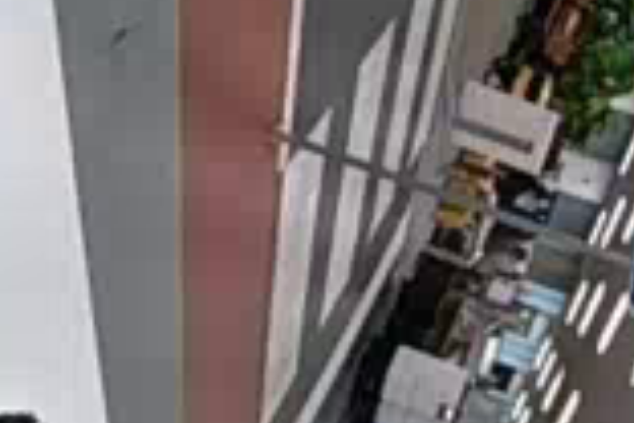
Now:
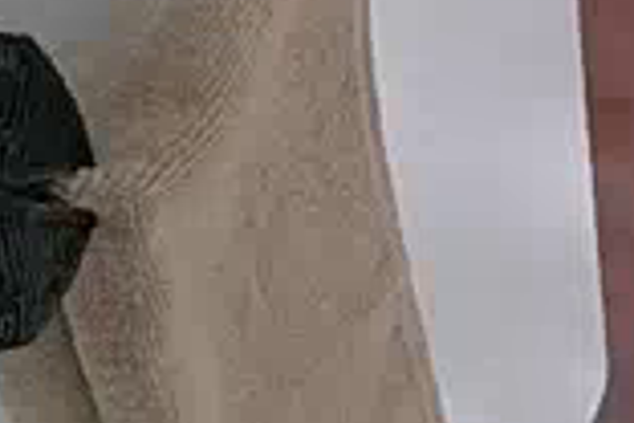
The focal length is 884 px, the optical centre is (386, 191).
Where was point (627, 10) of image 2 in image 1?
[245, 40]
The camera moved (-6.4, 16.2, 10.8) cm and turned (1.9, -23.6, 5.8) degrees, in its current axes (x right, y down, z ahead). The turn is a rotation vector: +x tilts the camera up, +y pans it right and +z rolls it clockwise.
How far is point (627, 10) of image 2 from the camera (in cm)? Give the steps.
Match in image 1: (245, 40)
Lens distortion: small
Corrected for the turn = (245, 40) rotated by (-1.9, 23.6, -5.8) degrees = (601, 64)
Parallax in y = 64 - 10 = 54 px
Pixels from centre = 64 - 191 = -127 px
Depth = (focal length * move down - pixels from centre * move ahead) / parallax = (884 * 16.2 - (-127) * 10.8) / 54 = (14320.8 - (-1371.6)) / 54 = 15692.4 / 54 = 290.6 cm
